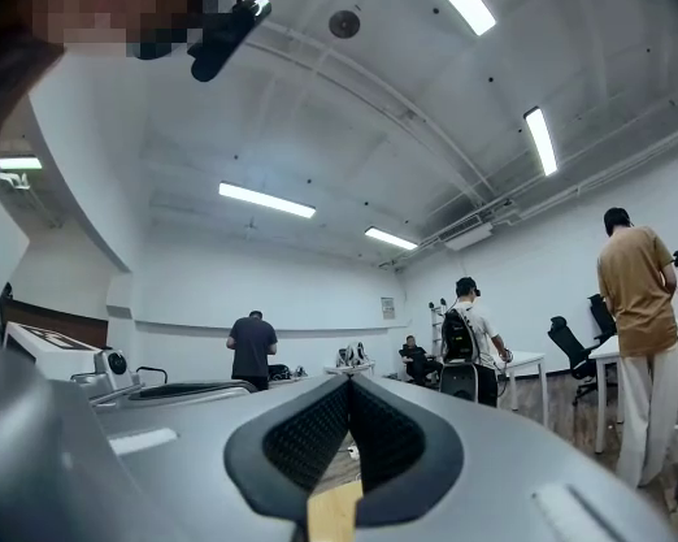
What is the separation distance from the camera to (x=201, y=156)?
1.891 metres

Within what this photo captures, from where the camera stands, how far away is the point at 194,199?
7.867ft

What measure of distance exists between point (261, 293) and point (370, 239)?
7.318 ft

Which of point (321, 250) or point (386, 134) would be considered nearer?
point (386, 134)

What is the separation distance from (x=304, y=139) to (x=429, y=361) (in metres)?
3.516

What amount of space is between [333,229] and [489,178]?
2.712 m

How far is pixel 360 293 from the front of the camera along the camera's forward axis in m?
3.889

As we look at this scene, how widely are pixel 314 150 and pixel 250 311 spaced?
2.349 meters

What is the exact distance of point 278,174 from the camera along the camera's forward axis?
2339 mm

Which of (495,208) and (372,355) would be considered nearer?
(495,208)

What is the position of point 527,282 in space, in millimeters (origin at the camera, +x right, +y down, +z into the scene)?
(2887, 156, 2252)

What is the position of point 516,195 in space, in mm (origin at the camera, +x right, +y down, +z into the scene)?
(2737, -1214, 2284)

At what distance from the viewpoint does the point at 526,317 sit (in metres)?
2.198

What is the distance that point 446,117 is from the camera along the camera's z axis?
170.8 centimetres

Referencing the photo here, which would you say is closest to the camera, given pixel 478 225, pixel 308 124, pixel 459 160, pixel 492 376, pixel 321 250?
pixel 492 376

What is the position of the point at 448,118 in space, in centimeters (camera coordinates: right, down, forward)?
(121.1, -174.8, 171.8)

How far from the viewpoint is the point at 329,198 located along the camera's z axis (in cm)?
279.0

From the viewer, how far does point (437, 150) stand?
208.0cm

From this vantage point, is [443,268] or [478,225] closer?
[478,225]

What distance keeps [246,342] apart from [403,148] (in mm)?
2770

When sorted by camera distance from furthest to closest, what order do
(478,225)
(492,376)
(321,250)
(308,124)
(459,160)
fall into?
(321,250) → (478,225) → (459,160) → (308,124) → (492,376)

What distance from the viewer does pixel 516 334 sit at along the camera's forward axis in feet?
7.507

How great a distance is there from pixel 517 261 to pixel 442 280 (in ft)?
4.777
